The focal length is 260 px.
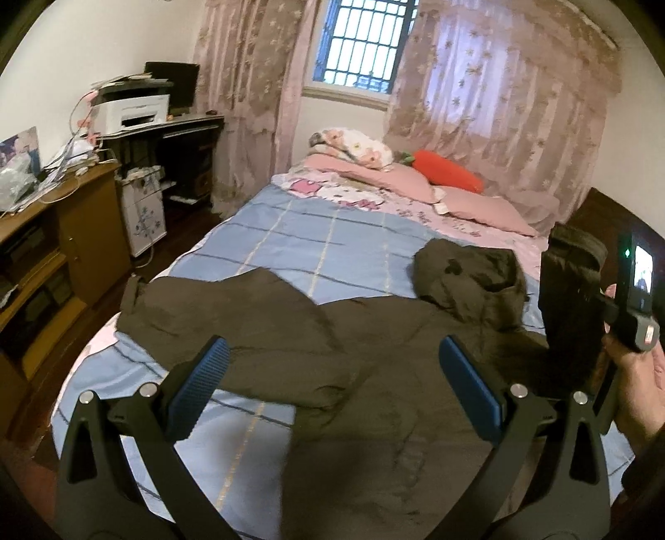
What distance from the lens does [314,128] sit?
4.847 feet

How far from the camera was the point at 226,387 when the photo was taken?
0.269 m

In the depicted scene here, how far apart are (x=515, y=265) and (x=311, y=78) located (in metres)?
1.608

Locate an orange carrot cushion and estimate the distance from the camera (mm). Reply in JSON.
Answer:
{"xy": [449, 172], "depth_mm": 1331}

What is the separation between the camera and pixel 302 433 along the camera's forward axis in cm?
24.9

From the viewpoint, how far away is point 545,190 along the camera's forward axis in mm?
1292

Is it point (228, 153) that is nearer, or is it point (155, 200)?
point (155, 200)

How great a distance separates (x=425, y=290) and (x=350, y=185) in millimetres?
753

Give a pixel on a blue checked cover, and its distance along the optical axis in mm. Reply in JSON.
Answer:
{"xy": [315, 245], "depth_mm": 640}

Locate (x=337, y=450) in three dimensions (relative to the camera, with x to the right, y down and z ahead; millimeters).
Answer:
(5, 211, 231)

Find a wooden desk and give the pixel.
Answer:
(62, 232)

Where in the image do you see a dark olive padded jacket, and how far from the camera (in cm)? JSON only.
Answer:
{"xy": [374, 374], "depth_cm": 33.9}

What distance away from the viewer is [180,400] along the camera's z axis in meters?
0.065

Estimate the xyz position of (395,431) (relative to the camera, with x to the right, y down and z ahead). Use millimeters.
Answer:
(79, 215, 266)

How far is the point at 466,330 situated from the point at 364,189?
33.50 inches

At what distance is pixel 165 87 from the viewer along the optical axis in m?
0.866

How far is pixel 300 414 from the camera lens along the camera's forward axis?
272mm

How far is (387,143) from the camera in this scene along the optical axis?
141.5 centimetres

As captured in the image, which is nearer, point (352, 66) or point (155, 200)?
point (155, 200)

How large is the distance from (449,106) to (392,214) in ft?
3.179
